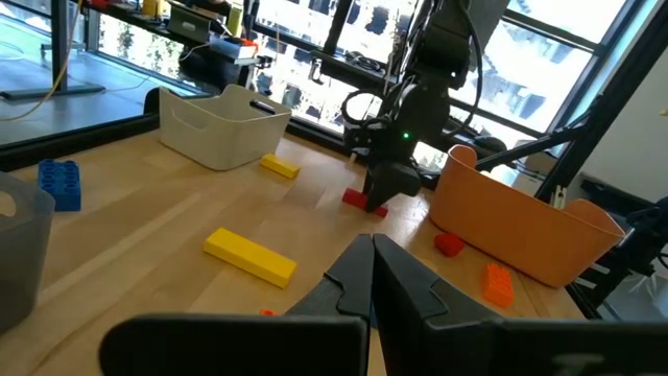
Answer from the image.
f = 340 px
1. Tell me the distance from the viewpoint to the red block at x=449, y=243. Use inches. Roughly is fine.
20 inches
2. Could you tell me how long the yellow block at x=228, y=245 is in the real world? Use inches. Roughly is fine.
4 inches
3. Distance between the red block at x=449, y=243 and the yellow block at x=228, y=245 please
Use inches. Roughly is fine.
13 inches
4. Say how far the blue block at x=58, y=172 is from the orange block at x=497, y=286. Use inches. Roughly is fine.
21 inches
